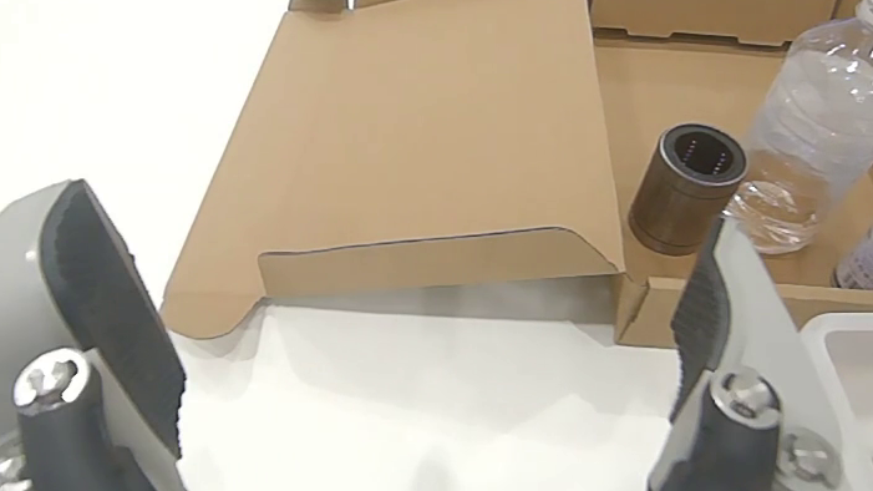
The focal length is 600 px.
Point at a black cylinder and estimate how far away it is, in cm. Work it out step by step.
Pixel: (696, 165)
Edge pixels: (655, 251), (716, 128)
Size in pixels = sqrt((716 - 655)**2 + (251 - 128)**2) = 137 px
Real size ~ 8.3 cm
Depth = focal length * real size / size in pixels = 600 * 8.3 / 137 = 36.4 cm
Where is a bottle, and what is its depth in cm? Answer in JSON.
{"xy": [851, 82], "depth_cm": 28.1}
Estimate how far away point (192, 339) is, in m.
0.323
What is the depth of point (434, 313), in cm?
35.9
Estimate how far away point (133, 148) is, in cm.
45.6
